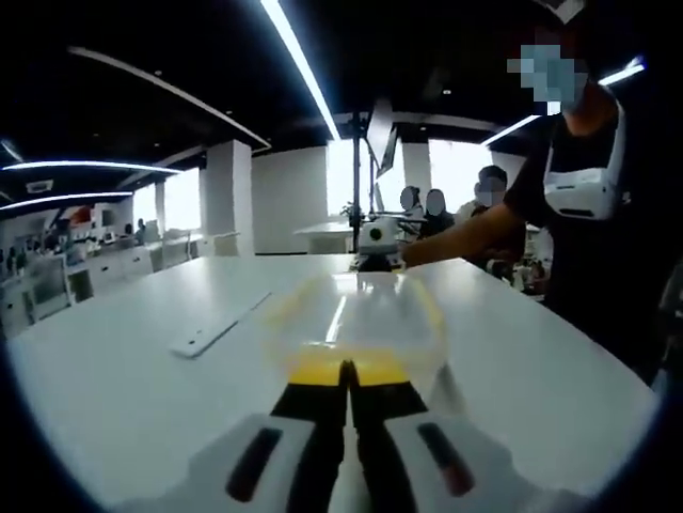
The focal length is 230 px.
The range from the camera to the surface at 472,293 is 42.6 centimeters.
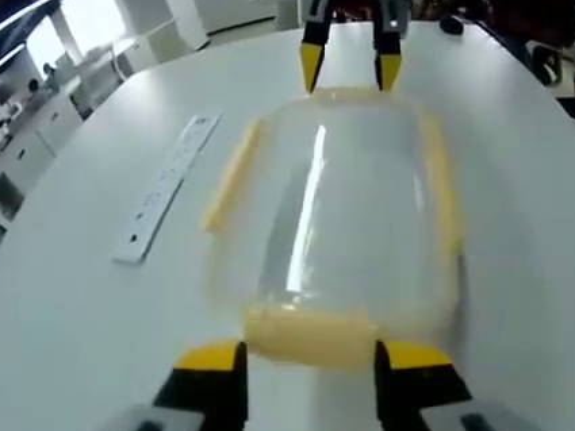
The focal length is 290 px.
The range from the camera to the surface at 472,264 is 19.0 centimeters.
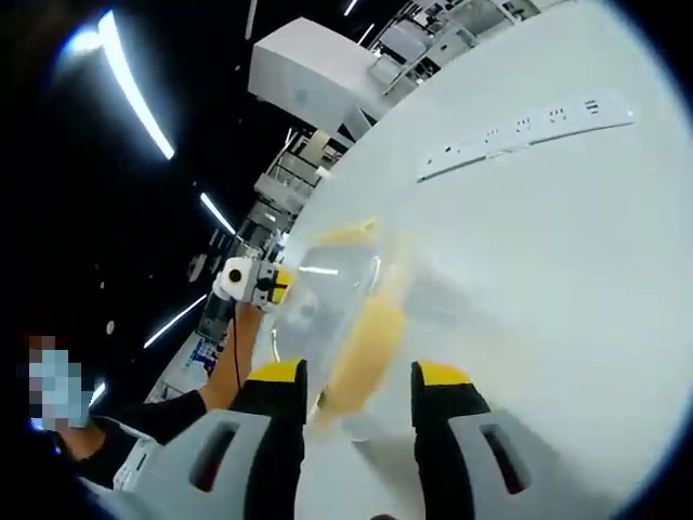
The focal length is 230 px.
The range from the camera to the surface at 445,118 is 33.1 centimeters.
